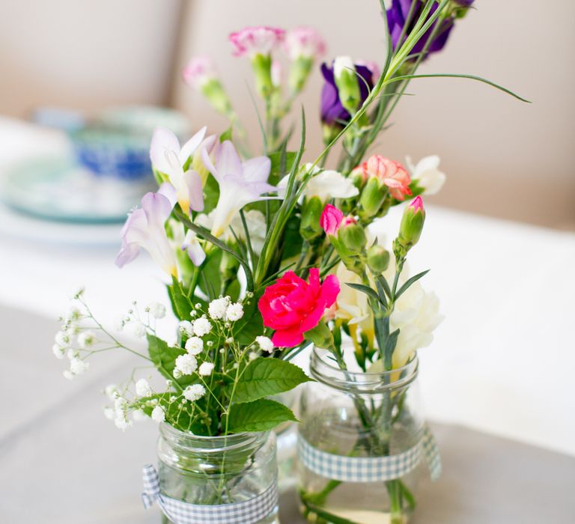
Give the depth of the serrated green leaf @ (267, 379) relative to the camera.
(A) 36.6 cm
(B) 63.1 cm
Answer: (B) 63.1 cm
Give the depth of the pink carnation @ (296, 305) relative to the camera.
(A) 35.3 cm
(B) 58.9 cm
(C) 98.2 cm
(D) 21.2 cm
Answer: (B) 58.9 cm
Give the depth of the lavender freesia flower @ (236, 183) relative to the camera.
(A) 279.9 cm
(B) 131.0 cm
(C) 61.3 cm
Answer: (C) 61.3 cm
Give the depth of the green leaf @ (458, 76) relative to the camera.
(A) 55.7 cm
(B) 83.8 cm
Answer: (A) 55.7 cm
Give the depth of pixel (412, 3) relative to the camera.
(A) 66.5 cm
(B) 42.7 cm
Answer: (A) 66.5 cm
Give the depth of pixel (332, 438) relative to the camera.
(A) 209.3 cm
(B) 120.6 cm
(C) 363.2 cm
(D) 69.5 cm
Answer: (D) 69.5 cm
